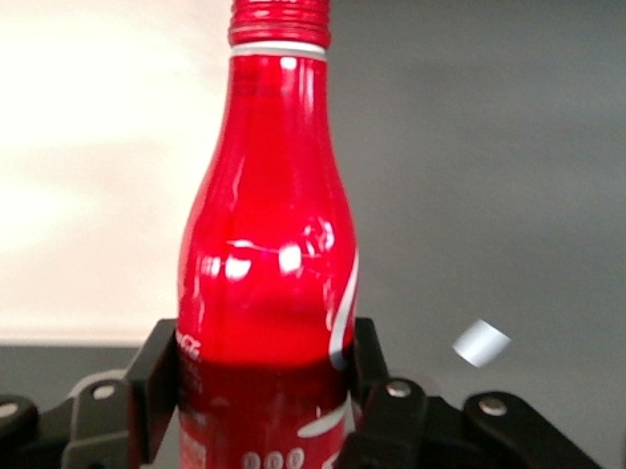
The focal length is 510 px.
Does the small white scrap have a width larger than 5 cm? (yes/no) No.
